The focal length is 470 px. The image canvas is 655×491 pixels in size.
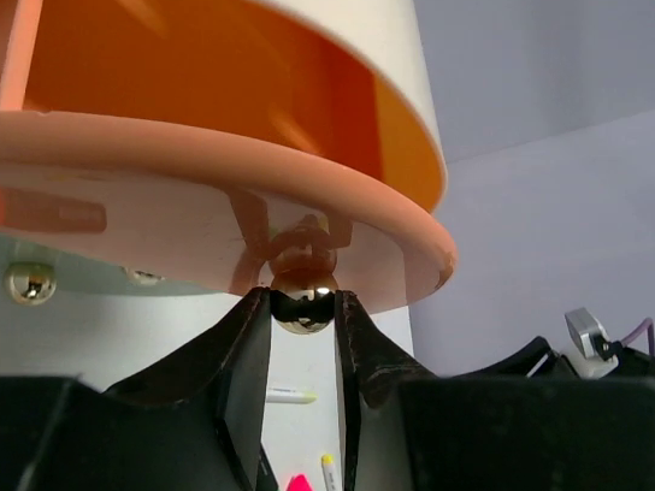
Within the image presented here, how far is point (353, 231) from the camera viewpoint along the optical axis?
0.121 meters

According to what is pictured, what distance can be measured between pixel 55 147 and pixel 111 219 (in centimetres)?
3.5

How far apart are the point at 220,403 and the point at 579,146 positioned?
990 millimetres

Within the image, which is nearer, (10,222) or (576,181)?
(10,222)

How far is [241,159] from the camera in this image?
9.4cm

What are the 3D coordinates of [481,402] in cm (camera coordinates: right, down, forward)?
(1.1, 1.1, 3.3)

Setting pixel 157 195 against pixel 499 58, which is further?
pixel 499 58

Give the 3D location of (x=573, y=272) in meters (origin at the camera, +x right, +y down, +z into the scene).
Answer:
(0.444, 0.049, 0.854)

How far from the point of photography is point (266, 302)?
0.439 ft

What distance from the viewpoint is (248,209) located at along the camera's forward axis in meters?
0.110

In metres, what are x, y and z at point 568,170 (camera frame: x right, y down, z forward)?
(0.460, -0.143, 0.903)

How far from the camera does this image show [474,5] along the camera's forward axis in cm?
62.1

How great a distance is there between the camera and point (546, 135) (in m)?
0.936

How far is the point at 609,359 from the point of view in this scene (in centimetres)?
52.0

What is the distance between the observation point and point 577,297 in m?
0.840

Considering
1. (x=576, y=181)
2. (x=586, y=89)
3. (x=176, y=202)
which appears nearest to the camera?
(x=176, y=202)

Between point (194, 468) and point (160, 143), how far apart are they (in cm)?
5.7

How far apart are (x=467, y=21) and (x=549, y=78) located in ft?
0.722

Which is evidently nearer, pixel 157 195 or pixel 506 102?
pixel 157 195

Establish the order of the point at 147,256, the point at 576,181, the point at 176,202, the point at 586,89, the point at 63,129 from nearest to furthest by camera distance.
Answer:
the point at 63,129
the point at 176,202
the point at 147,256
the point at 586,89
the point at 576,181

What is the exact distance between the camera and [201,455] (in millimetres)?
67

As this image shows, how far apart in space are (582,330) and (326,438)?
0.306m

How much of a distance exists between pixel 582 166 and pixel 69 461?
3.300 feet
